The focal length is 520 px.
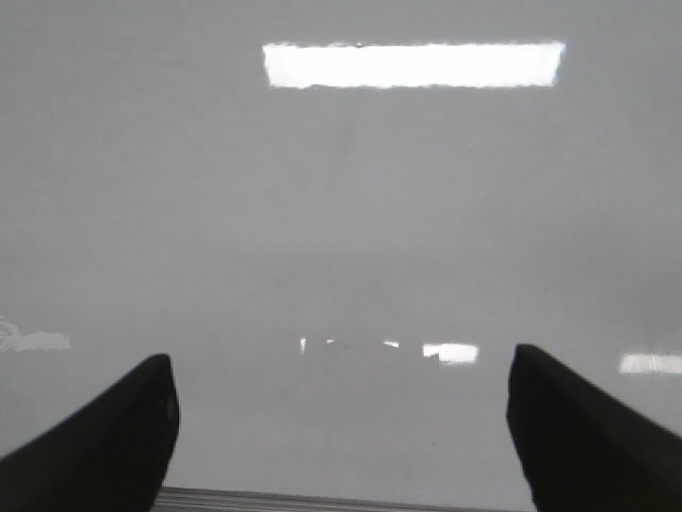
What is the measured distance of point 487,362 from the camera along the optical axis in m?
0.31

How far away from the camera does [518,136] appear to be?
1.058ft

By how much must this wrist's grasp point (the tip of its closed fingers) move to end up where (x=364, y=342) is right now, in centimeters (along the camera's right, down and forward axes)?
(1.1, 2.7, 19.8)

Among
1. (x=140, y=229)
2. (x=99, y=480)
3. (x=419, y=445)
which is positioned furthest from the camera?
(x=140, y=229)

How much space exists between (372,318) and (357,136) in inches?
4.48

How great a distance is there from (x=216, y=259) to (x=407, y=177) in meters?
0.13

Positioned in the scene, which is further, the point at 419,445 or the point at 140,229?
the point at 140,229

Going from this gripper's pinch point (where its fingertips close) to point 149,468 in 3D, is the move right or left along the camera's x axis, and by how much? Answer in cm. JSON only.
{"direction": "left", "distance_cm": 3.8}

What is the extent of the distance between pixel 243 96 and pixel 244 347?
15.7 cm

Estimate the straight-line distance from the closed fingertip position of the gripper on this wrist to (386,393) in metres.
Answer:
0.20

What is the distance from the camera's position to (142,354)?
1.054ft

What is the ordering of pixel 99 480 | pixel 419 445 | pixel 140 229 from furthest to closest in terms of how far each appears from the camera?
pixel 140 229, pixel 419 445, pixel 99 480

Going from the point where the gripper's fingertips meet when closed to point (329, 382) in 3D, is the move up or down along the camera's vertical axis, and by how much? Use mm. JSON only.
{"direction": "down", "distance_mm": 51}

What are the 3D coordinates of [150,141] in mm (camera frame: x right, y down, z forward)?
(-124, -66, 334)

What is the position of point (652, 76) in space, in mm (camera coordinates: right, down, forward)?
(188, -103, 322)

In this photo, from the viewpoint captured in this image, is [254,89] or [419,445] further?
[254,89]

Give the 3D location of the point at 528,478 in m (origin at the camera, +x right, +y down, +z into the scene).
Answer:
(0.038, 0.049, 0.111)

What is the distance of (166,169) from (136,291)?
7.9 cm

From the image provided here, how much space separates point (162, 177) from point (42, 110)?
92 mm

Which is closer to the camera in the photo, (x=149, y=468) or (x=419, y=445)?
(x=149, y=468)

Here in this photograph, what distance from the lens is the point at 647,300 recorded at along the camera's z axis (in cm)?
31.0

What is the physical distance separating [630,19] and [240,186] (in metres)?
0.26

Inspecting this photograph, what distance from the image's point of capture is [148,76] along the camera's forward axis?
0.34 meters

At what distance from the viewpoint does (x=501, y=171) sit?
12.63 inches

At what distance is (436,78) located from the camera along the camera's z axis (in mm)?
328

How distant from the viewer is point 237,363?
31.8cm

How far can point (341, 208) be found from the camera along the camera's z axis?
324 mm
